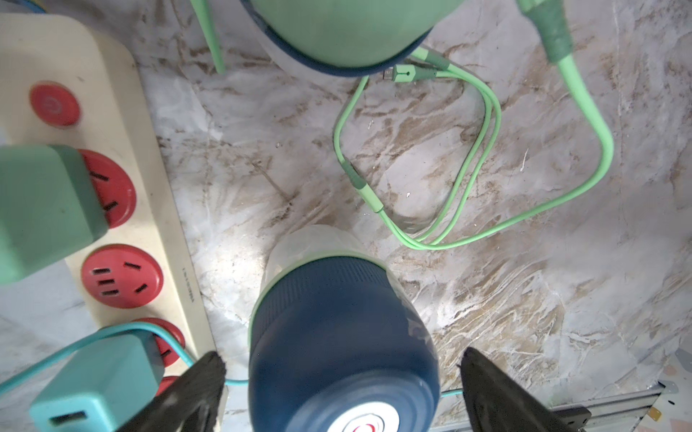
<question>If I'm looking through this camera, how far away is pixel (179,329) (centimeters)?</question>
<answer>approximately 15.0 centimeters</answer>
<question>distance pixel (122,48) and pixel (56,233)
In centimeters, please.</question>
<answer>approximately 9.0 centimeters</answer>
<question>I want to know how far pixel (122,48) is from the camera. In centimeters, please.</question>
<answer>approximately 12.1 centimeters</answer>
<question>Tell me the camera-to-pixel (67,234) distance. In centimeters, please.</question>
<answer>approximately 9.8 centimeters</answer>
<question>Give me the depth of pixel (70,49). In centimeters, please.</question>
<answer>approximately 10.1 centimeters</answer>
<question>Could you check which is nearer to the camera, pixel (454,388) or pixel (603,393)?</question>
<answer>pixel (454,388)</answer>
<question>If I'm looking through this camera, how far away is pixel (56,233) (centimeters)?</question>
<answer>approximately 9.3 centimeters</answer>
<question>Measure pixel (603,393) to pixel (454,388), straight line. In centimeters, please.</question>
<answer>approximately 31.9 centimeters</answer>
